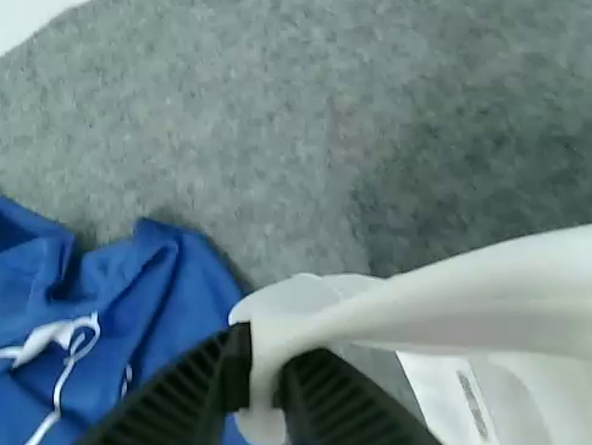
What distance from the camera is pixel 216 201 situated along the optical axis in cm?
28.6

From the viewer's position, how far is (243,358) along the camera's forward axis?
0.385 ft

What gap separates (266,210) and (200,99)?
76mm

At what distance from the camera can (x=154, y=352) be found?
0.255m

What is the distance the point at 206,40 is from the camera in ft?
1.022

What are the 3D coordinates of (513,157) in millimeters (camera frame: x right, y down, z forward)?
(98, -29, 252)

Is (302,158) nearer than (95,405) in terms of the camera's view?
No

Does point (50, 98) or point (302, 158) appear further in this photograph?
point (50, 98)

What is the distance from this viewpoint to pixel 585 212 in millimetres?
238

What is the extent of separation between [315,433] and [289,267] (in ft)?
0.565

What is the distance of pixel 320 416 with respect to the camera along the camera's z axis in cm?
10.0

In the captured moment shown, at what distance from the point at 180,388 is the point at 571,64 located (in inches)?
9.22

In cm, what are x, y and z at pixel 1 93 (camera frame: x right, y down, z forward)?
(-18.2, -8.0, 34.5)

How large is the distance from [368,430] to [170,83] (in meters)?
0.259

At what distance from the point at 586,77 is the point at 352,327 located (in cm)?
19.1

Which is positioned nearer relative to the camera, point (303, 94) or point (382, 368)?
point (382, 368)

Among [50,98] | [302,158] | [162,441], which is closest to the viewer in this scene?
[162,441]

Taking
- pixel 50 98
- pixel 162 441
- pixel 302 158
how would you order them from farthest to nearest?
pixel 50 98, pixel 302 158, pixel 162 441

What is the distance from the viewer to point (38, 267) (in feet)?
0.910

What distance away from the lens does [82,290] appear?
0.271 meters

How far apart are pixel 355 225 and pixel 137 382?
12.5 cm

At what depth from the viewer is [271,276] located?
26.9 centimetres

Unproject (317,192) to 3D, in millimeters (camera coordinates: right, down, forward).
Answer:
(11, -15, 273)
